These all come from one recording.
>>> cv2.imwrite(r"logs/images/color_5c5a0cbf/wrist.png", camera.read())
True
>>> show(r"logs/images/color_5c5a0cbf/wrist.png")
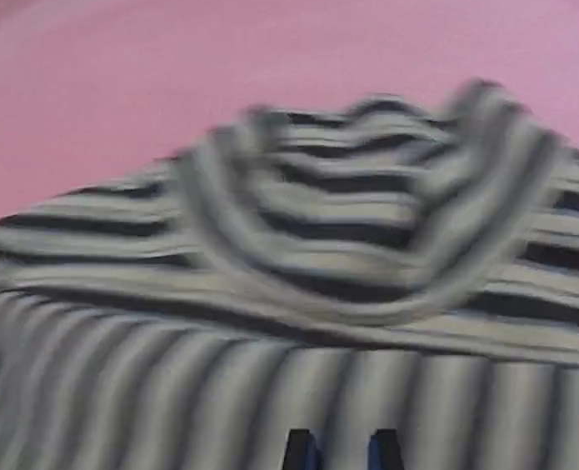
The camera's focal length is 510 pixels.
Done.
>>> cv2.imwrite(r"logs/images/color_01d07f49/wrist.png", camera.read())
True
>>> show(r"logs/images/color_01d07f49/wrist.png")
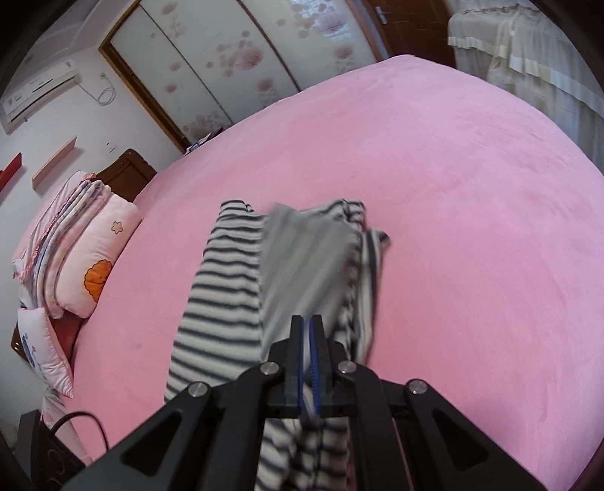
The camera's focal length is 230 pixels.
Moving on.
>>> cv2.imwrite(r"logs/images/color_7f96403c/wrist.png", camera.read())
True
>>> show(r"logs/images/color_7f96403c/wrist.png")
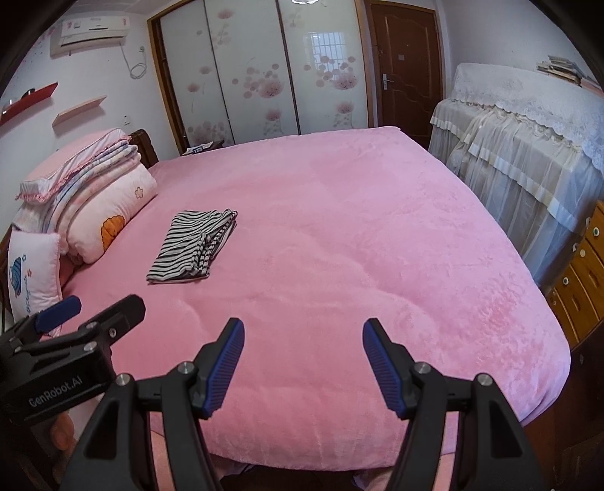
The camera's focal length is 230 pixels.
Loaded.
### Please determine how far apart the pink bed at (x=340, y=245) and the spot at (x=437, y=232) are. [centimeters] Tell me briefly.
Around 26.2 centimetres, point to point.

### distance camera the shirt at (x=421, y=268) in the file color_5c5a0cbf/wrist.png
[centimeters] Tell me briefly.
Somewhere near 15.5 centimetres.

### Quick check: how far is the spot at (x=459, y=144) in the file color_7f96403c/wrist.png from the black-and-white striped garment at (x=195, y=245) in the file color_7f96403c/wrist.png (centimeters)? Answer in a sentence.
I'd say 168.9 centimetres.

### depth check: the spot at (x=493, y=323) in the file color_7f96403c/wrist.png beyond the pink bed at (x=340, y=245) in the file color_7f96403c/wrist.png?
No.

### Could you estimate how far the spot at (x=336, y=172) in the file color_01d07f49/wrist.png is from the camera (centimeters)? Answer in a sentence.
The spot at (x=336, y=172) in the file color_01d07f49/wrist.png sits about 33.8 centimetres away.

